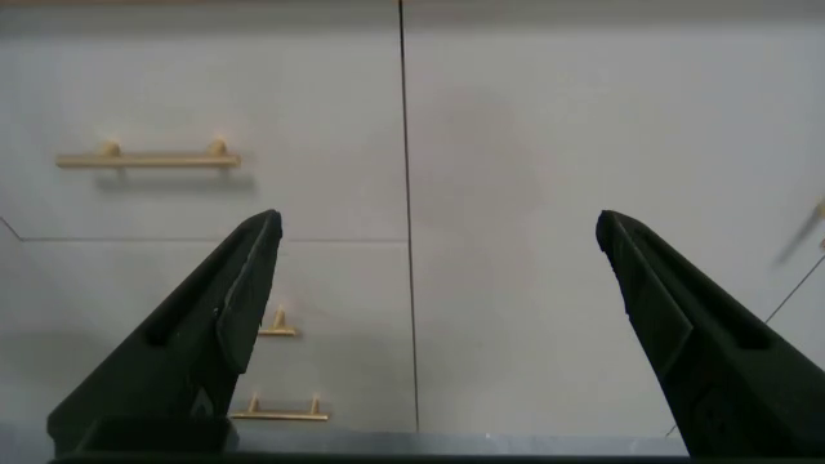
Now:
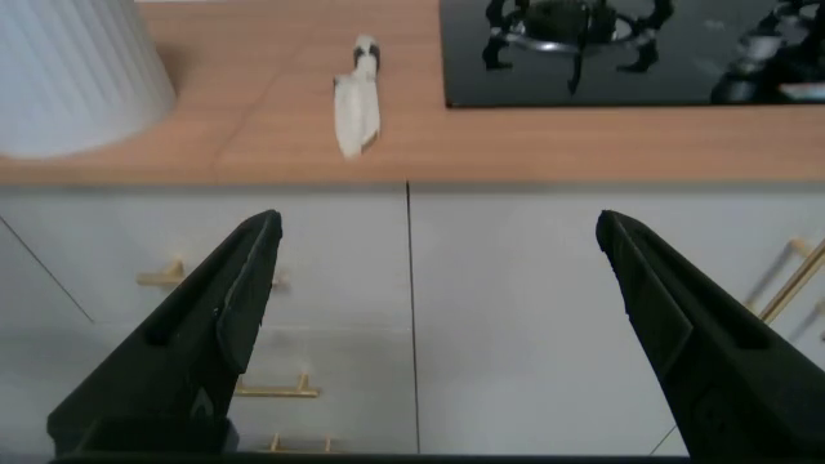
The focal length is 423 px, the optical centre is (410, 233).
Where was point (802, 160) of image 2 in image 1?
out of view
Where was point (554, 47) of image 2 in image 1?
out of view
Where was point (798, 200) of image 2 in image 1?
out of view
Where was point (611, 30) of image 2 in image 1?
out of view
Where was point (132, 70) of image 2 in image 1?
out of view
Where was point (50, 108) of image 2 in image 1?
out of view
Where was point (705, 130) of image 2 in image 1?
out of view
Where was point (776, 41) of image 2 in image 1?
out of view
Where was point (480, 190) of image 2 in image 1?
out of view
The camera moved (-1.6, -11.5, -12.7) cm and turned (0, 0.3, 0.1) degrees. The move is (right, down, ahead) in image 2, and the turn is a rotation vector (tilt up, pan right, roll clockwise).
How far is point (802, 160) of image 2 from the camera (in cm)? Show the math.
Same point in image 1: out of view, so can't triangulate
Depth: about 33.3 cm
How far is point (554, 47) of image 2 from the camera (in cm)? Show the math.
Same point in image 1: out of view, so can't triangulate
Depth: about 48.6 cm
